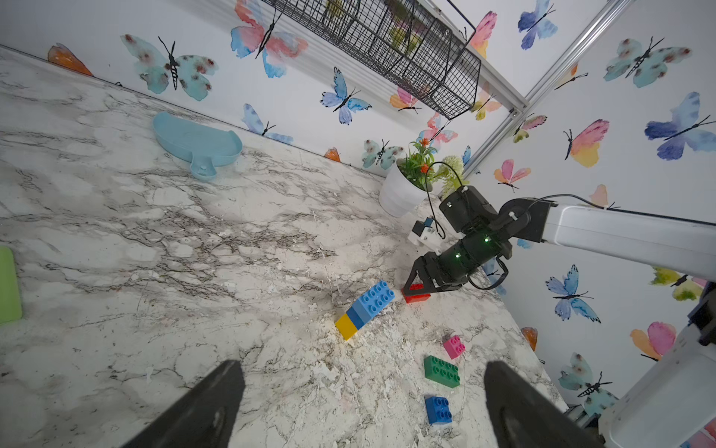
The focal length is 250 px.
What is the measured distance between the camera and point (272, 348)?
0.337 metres

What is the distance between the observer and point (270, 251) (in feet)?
1.408

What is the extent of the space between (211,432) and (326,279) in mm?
377

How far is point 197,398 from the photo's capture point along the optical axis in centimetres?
7.3

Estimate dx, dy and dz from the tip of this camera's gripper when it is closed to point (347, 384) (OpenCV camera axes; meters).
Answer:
(-0.020, 0.159, 0.266)

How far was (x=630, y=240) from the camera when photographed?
312 mm

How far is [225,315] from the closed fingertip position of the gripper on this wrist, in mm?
303

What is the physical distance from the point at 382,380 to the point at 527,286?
0.635 m

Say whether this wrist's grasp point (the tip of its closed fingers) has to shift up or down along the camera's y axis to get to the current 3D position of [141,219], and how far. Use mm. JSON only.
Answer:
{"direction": "up", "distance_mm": 62}

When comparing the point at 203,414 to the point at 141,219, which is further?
the point at 141,219

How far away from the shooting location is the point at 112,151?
0.392 m

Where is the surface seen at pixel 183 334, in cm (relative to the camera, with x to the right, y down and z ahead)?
(-21.0, 11.7, 29.7)

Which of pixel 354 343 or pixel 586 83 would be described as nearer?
pixel 354 343

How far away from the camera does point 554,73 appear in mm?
755

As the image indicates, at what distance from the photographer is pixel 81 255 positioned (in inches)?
11.47

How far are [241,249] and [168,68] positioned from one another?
41.6cm

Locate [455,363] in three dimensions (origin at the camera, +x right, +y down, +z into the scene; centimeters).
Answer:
(18.7, 24.9, 49.5)

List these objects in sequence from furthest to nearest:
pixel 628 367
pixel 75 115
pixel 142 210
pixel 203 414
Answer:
pixel 628 367 → pixel 75 115 → pixel 142 210 → pixel 203 414

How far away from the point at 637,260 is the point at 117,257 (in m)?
0.643

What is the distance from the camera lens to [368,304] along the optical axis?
36.8 cm

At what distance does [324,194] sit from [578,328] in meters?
0.754

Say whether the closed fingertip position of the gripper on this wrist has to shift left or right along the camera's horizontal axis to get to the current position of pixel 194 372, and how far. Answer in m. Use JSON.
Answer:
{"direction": "left", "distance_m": 0.187}

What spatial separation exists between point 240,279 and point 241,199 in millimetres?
157

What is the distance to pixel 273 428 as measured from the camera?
287mm

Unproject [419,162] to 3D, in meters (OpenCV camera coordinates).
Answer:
(0.154, -0.161, 0.659)

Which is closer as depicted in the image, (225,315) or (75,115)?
(225,315)

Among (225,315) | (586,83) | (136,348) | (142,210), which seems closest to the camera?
(136,348)
